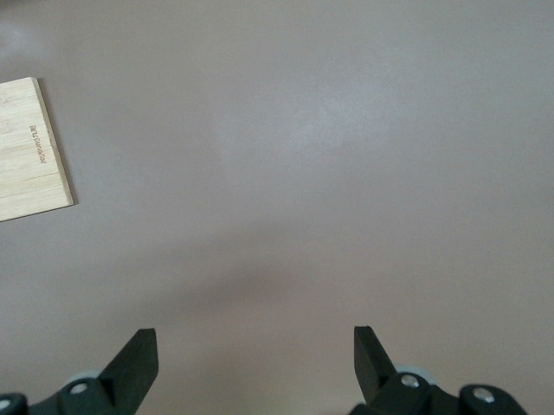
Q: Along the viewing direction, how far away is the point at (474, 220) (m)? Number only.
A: 0.622
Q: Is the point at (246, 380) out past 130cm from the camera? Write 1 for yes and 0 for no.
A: 0
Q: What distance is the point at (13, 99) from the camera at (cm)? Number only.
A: 59.6
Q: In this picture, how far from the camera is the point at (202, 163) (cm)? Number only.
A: 62.0
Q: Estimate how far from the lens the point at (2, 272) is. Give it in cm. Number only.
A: 65.2
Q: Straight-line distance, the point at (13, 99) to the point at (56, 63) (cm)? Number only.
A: 10.0
